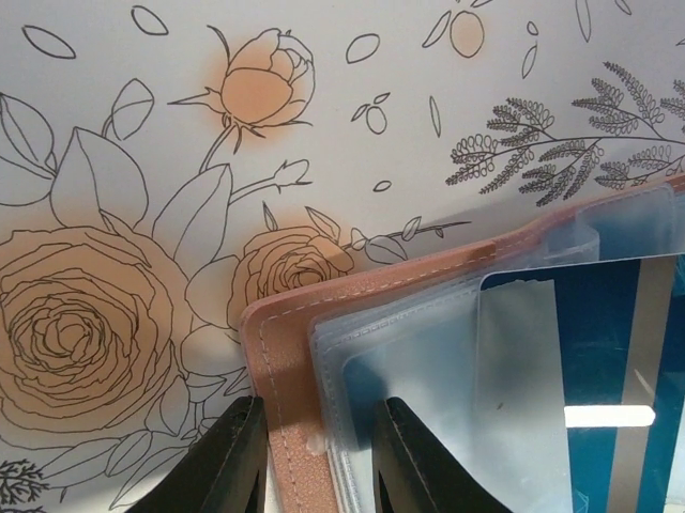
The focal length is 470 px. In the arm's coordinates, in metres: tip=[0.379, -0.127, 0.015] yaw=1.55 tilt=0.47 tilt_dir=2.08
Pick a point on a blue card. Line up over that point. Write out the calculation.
Blue card: pixel (627, 301)
Going straight down, the gripper lands at: (319, 418)
Error right in the image ≈ 0.069 m
Error up in the image ≈ 0.021 m
Image right, in the arm's axes = (cos(yaw), sin(yaw)) = (cos(1.55), sin(1.55)) = (0.021, 1.000)
Image up, in the arm's axes = (-sin(yaw), cos(yaw)) = (-1.000, 0.021)
Move = error right × image right + error up × image up = 0.069 × (0.021, 1.000) + 0.021 × (-1.000, 0.021) = (-0.020, 0.069) m
New position = tip + move = (0.379, -0.127) + (-0.020, 0.069) = (0.359, -0.058) m
Length of the move = √((-0.020)² + 0.069²) = 0.072 m
Already lined up (within 0.02 m)? 0.072 ≥ 0.02, so no
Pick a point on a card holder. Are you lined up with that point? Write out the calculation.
Card holder: pixel (278, 320)
Going straight down, the gripper lands at: (319, 418)
Error right in the image ≈ -0.007 m
Error up in the image ≈ 0.023 m
Image right, in the arm's axes = (cos(yaw), sin(yaw)) = (cos(1.55), sin(1.55)) = (0.021, 1.000)
Image up, in the arm's axes = (-sin(yaw), cos(yaw)) = (-1.000, 0.021)
Move = error right × image right + error up × image up = -0.007 × (0.021, 1.000) + 0.023 × (-1.000, 0.021) = (-0.023, -0.007) m
New position = tip + move = (0.379, -0.127) + (-0.023, -0.007) = (0.356, -0.134) m
Length of the move = √((-0.023)² + (-0.007)²) = 0.024 m
Lined up (within 0.02 m)? 0.024 ≥ 0.02, so no
